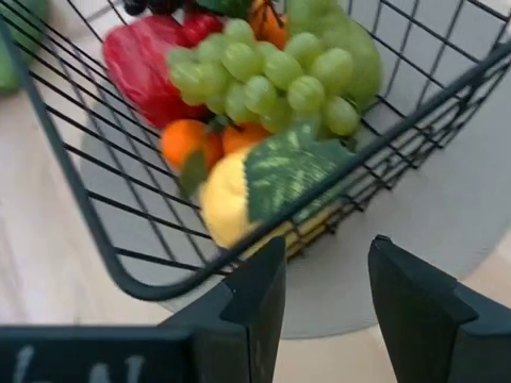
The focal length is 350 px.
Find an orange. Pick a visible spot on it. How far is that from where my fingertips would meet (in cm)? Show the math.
Where the fingertips would meet: pixel (332, 248), depth ~ 10.9 cm
Orange: pixel (186, 138), depth ~ 23.2 cm
Ahead = object depth - fingertip depth = 23.2 - 10.9 = 12.3 cm
Right of the fingertips ~ -8.7 cm
Down from the fingertips ~ -5.3 cm
Straight-line distance = sqrt(ahead**2 + right**2 + down**2) = sqrt(12.3**2 + (-8.7)**2 + (-5.3)**2) = 16.0 cm
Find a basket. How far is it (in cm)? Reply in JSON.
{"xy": [413, 121], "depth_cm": 11.9}
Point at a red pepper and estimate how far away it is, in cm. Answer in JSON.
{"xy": [202, 25], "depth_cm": 22.3}
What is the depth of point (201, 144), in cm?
23.3
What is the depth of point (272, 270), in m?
0.076
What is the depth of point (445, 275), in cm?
7.6
